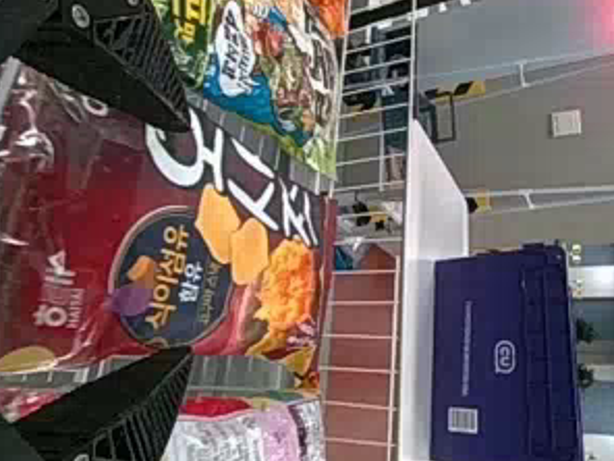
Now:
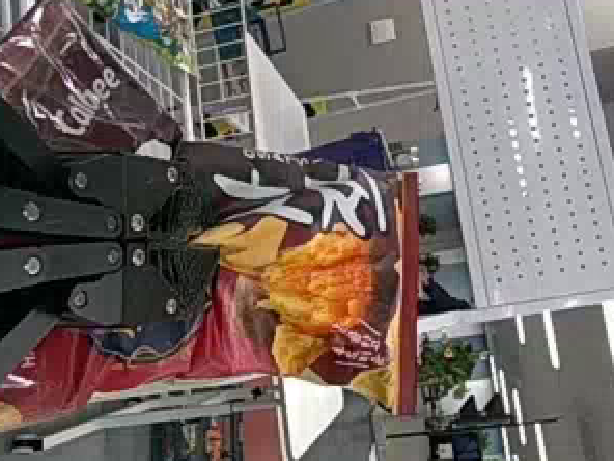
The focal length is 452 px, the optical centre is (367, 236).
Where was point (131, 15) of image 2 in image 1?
[230, 85]
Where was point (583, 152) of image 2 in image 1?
out of view
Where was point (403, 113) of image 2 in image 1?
[582, 215]
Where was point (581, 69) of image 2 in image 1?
out of view
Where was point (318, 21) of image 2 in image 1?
[494, 112]
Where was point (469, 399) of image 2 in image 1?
out of view
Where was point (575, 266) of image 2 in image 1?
out of view
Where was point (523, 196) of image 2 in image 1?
out of view
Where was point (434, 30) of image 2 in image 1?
out of view
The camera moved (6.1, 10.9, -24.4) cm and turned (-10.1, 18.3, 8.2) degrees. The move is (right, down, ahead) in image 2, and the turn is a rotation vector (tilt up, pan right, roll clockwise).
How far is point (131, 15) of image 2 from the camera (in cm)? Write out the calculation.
In image 1: (230, 85)
Lens distortion: small
Without the rotation = (230, 85) rotated by (10.1, -18.3, -8.2) degrees = (-8, -10)
Parallax in x = -8 − 131 = -139 px
Pixels from centre = -8 − 367 = -375 px
Depth = (focal length × move right − pixels from centre × move ahead) / parallax = (452 × 6.1 − (-375) × (-24.4)) / (-139) = (2757.2 − 9150) / (-139) = -6392.8 / (-139) = 46.0 cm
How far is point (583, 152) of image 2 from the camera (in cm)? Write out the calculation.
In image 1: out of view, so can't triangulate
Depth ≈ 54.2 cm
